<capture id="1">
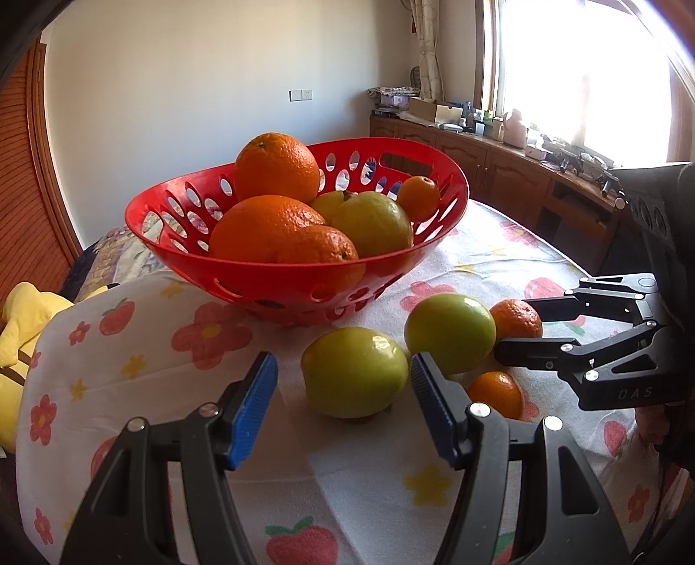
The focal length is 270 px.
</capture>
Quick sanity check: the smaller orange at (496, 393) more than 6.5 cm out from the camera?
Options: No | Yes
Yes

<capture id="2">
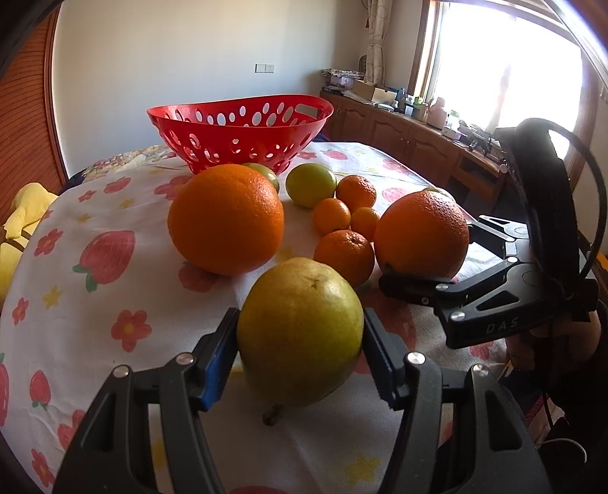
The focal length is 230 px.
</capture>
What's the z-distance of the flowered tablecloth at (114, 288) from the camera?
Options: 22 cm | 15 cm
15 cm

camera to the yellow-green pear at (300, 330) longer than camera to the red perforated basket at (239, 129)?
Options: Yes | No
No

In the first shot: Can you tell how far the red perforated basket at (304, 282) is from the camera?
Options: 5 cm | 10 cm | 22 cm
10 cm

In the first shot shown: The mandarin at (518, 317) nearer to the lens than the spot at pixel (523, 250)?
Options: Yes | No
Yes

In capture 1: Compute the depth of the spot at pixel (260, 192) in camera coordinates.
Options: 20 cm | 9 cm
20 cm

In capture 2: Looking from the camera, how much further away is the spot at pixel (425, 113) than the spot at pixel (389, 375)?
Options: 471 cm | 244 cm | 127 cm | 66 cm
127 cm

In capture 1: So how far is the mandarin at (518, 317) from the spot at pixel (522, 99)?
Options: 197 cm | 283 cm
197 cm

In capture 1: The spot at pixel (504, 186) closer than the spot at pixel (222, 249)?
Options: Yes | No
No

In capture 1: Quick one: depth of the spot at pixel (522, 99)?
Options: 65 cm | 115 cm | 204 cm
115 cm

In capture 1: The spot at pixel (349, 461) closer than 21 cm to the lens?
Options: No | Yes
Yes

